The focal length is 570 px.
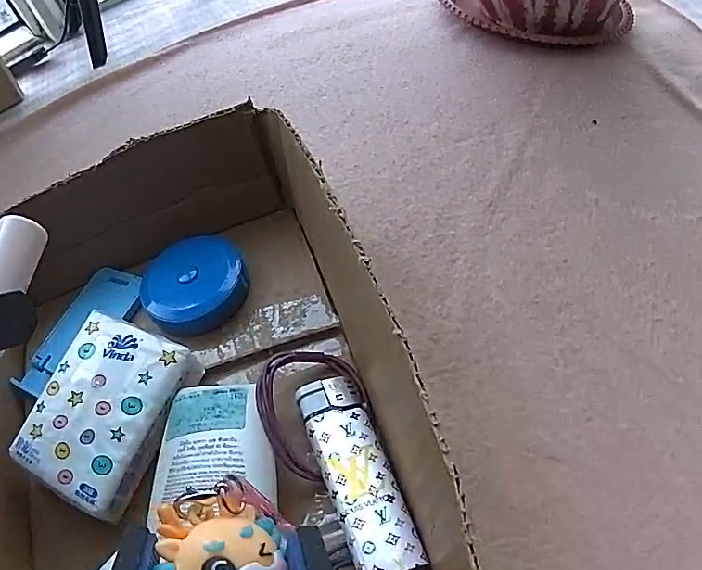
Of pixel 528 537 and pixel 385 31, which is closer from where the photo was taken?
pixel 528 537

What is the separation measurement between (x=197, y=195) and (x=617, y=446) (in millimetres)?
211

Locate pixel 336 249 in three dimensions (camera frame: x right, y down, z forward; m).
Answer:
(-0.005, -0.013, 0.208)

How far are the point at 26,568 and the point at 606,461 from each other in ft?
0.759

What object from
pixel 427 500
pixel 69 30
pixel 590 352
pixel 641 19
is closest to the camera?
pixel 427 500

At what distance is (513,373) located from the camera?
220 millimetres

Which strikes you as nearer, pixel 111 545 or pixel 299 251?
pixel 111 545

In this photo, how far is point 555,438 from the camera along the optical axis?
20.2 cm

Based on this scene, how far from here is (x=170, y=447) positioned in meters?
0.184

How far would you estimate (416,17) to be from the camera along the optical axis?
0.392 m

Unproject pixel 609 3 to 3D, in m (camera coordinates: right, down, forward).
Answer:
(0.180, -0.192, 0.323)

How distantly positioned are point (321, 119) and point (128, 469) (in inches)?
8.93

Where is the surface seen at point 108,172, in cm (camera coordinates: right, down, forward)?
(-10.6, -5.4, 24.0)

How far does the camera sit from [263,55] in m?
0.389

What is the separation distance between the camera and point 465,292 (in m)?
0.245

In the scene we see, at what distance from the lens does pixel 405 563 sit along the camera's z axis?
0.160 m

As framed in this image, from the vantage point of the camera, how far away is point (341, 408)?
0.202m

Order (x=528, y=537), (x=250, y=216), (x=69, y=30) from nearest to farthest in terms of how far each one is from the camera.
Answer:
(x=528, y=537) → (x=250, y=216) → (x=69, y=30)

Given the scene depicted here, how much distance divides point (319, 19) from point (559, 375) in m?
0.320

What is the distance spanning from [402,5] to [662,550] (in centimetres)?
39.0

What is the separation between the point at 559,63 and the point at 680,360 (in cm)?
21.2

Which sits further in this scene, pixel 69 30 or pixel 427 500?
pixel 69 30

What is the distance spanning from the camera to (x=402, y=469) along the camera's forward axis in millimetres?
183
